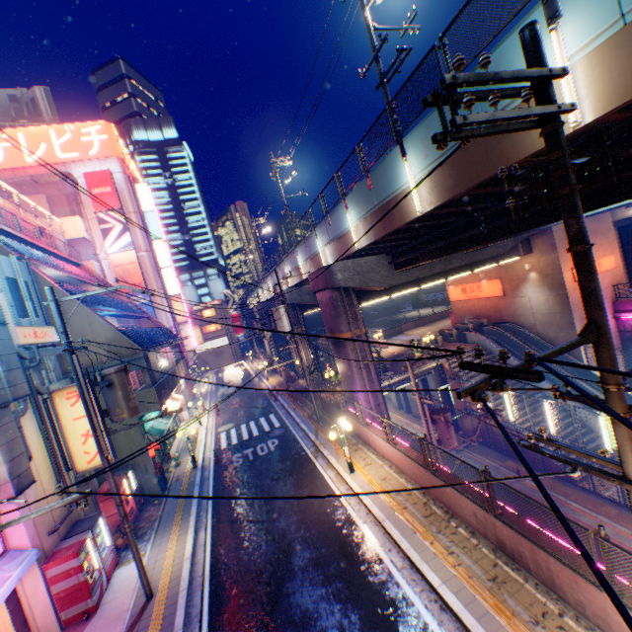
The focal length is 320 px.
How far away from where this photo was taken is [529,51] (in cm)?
381

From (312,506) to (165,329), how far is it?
960 inches

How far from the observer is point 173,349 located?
3300 centimetres

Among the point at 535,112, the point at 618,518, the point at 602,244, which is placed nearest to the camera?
the point at 535,112

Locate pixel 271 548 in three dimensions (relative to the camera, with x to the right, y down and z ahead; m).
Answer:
(-1.53, 7.92, 10.76)

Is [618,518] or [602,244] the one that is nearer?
[618,518]

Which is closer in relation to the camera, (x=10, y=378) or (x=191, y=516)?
(x=10, y=378)

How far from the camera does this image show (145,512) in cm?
1509

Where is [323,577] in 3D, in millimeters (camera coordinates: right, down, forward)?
(213, 7517, 9094)

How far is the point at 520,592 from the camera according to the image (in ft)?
23.1

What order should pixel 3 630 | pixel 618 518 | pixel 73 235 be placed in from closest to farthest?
pixel 3 630, pixel 618 518, pixel 73 235

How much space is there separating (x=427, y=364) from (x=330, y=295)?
11.3 m

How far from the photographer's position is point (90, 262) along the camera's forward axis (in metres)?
32.0

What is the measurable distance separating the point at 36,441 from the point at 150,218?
32.9 meters

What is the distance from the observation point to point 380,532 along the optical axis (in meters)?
10.1

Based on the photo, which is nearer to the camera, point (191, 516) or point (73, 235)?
point (191, 516)

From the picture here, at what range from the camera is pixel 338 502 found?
1216 centimetres

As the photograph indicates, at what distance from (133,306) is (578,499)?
34.2 meters

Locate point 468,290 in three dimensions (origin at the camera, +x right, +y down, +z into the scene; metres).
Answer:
(15.18, -2.51, 31.44)

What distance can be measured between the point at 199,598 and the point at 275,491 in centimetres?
492

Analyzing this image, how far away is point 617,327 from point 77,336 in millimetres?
36108

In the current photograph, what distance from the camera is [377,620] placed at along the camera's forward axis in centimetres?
752

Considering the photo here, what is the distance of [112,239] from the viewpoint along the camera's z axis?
112 ft
